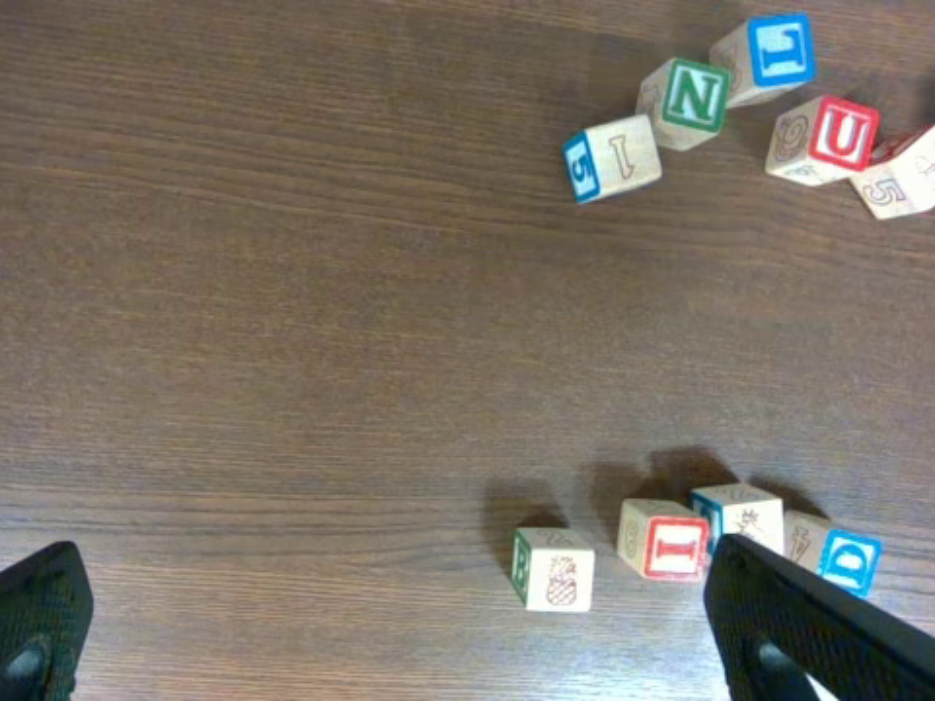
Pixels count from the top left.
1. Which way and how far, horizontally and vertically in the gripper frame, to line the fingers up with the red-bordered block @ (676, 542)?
Right 13.0 cm; down 14.0 cm.
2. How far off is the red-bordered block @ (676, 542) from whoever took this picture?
29.7 cm.
